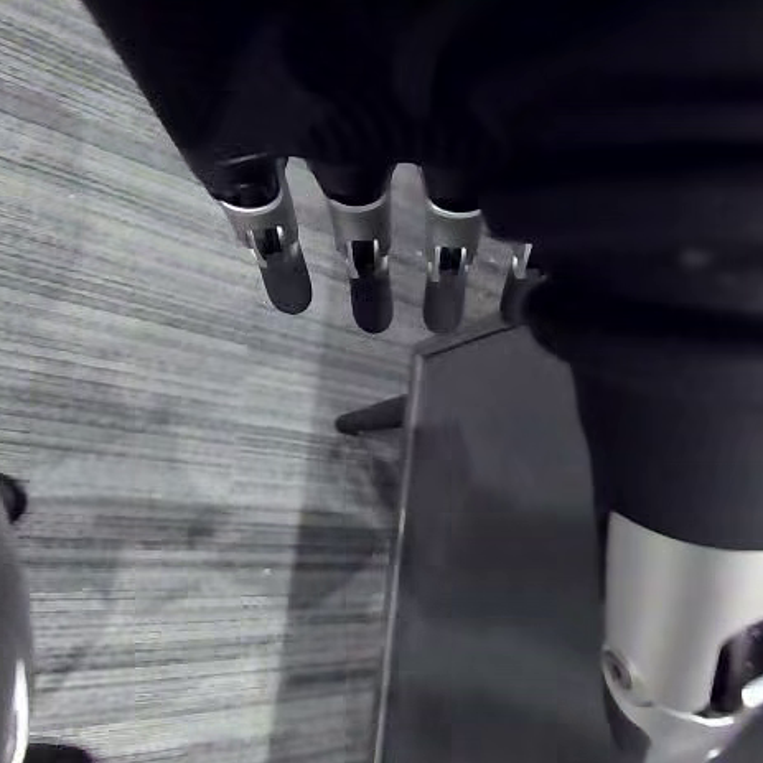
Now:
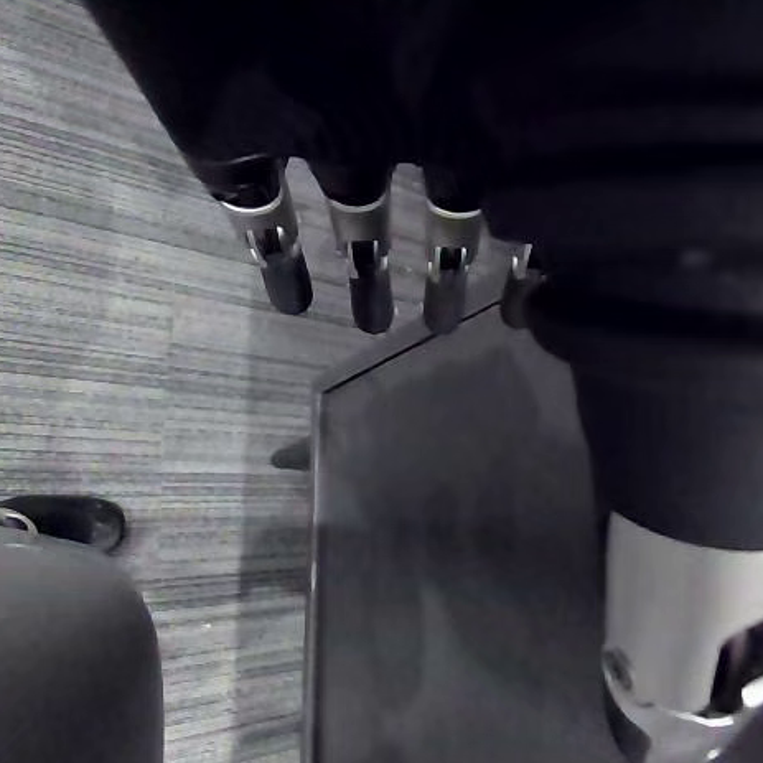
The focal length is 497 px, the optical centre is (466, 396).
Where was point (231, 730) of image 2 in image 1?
[279, 671]
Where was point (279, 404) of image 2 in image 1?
[348, 372]
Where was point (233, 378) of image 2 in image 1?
[308, 343]
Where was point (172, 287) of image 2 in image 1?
hidden
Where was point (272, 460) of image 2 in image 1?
[336, 423]
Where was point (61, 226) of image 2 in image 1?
[167, 184]
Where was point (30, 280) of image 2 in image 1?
[136, 232]
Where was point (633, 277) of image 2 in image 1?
on the gripper
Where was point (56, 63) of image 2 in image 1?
hidden
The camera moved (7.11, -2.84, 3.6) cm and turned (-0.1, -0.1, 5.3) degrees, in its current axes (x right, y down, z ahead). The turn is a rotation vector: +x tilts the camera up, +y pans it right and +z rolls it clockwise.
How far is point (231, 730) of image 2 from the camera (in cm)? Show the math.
Match in image 1: (279, 671)
Lens distortion: small
Corrected for the turn = (279, 671) rotated by (0.1, 0.1, -5.3) degrees = (306, 686)
Disparity in x = 306 − 231 = 75 px
Pixels from centre = 306 − 466 = -160 px
Depth = (focal length × move right − pixels from centre × move ahead) ÷ disparity = (497 × 7.11 − (-160) × 3.6) ÷ 75 = (3533.67 − (-576)) ÷ 75 = 4109.67 ÷ 75 = 54.8 cm
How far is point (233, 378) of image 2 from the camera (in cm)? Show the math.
Match in image 1: (308, 343)
Lens distortion: small
Corrected for the turn = (308, 343) rotated by (0.1, 0.1, -5.3) degrees = (305, 357)
Disparity in x = 305 − 233 = 72 px
Pixels from centre = 305 − 466 = -161 px
Depth = (focal length × move right − pixels from centre × move ahead) ÷ disparity = (497 × 7.11 − (-161) × 3.6) ÷ 72 = (3533.67 − (-579.6)) ÷ 72 = 4113.27 ÷ 72 = 57.1 cm
